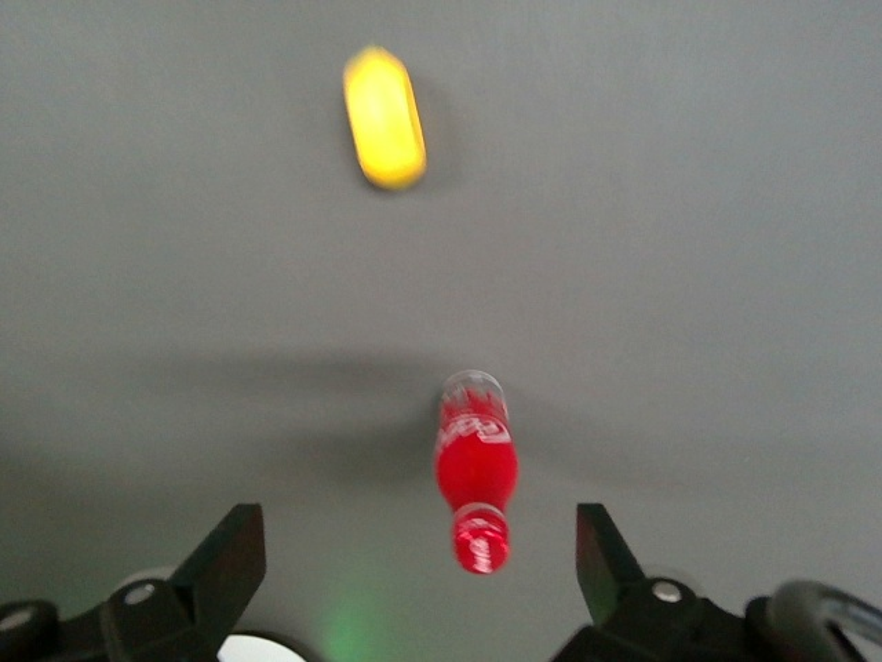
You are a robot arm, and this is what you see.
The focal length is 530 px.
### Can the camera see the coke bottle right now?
Yes.

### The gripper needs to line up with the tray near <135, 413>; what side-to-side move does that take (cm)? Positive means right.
No tray visible.

